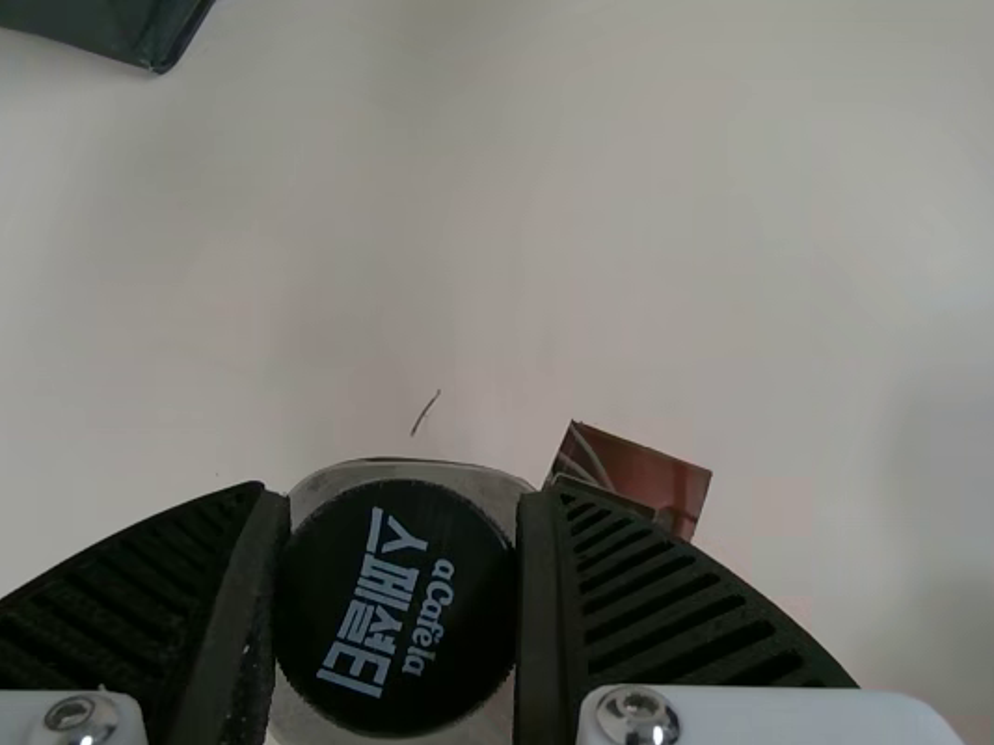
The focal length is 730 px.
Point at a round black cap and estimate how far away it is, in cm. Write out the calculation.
Location: (393, 609)
Opposite edges: (395, 481), (395, 734)
Size in the image = 734 − 481 = 253 px
Real size ≈ 3.7 cm
Distance from the camera = focal length × real size ÷ size in the image = 730 × 3.7 ÷ 253 = 10.7 cm
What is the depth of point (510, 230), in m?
0.32
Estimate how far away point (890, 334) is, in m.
0.30
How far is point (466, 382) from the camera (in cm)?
30.0
